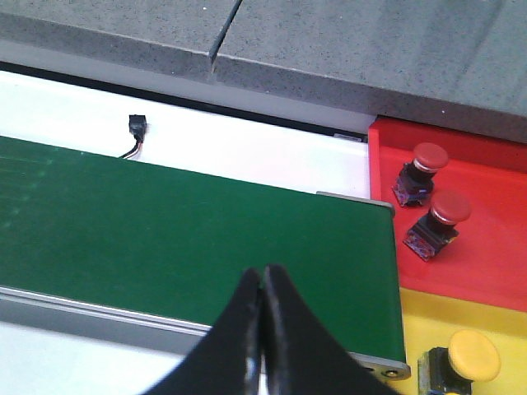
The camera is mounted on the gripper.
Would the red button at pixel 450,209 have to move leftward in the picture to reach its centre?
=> yes
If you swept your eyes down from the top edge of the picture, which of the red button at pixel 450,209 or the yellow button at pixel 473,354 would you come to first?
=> the red button
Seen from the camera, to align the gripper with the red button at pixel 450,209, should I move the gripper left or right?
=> right
